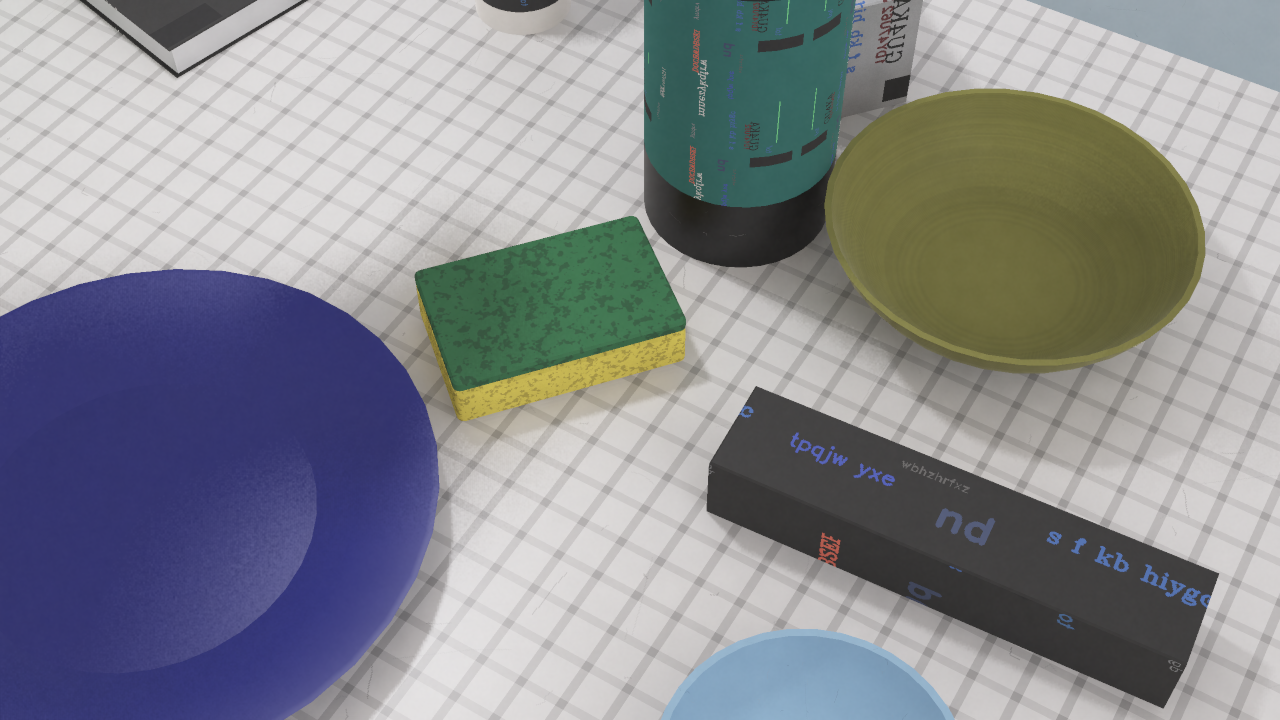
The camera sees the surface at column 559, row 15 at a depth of 87.4cm.
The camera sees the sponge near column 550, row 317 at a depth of 71.8cm.
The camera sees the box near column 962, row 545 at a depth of 63.8cm.
